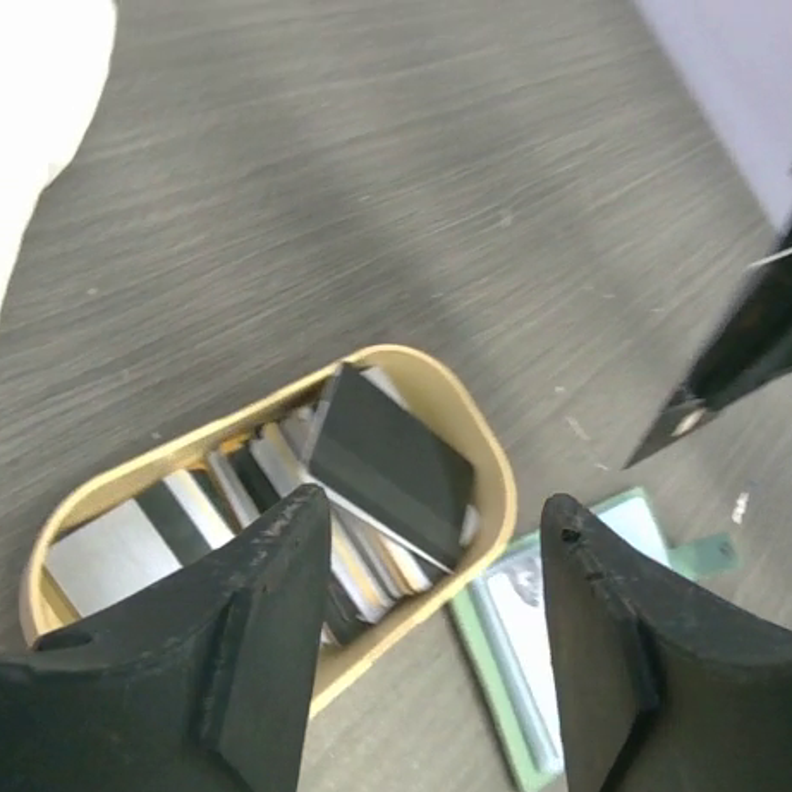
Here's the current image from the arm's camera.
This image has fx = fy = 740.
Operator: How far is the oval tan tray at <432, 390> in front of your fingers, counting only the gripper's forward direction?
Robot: about 139 mm
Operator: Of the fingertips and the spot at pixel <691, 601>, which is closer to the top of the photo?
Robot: the fingertips
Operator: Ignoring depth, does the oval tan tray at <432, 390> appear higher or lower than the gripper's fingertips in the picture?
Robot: higher
